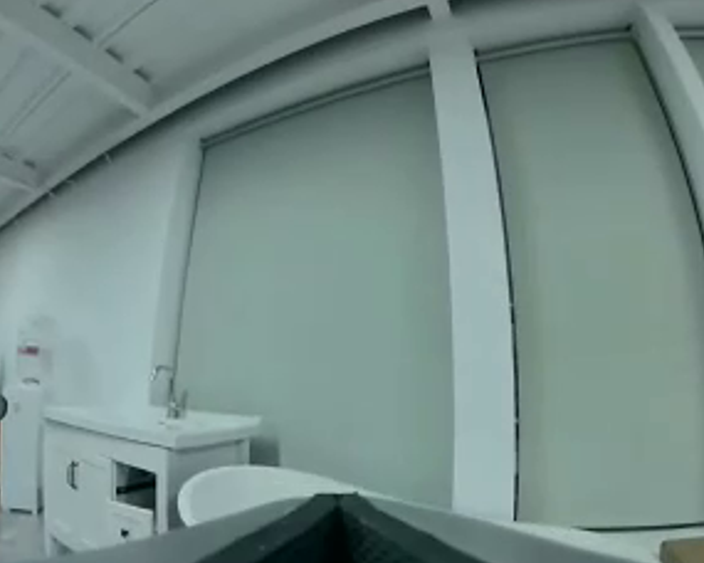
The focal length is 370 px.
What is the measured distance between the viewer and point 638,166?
4.218 feet

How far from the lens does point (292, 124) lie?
82.83 inches

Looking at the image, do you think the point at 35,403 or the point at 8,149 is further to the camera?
the point at 8,149

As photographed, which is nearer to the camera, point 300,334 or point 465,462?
point 465,462

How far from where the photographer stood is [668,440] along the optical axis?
39.64 inches

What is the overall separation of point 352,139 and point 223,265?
97.2 cm

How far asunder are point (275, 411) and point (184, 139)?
1.850 m

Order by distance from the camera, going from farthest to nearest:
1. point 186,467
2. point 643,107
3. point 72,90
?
point 72,90 → point 643,107 → point 186,467

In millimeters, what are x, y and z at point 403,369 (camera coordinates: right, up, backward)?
(210, -350, -1462)

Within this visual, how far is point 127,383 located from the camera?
1.932m

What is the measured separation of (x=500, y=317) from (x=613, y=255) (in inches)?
20.47

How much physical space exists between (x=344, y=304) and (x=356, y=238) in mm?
315

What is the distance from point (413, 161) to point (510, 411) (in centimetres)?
115.2

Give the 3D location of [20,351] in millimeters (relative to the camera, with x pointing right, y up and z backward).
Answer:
(-2321, -449, -2055)

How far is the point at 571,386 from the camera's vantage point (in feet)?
3.925

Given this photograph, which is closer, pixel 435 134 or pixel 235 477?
pixel 235 477

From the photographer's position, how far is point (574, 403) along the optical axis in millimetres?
1176

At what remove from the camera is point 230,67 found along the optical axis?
200.1 cm

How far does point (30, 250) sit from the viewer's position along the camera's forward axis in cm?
319.1

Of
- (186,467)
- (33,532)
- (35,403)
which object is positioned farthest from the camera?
(35,403)

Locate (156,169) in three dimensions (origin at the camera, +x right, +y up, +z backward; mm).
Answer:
(-1327, 793, -2354)

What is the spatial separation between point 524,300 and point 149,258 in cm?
205.6

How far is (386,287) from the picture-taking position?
1.587 meters
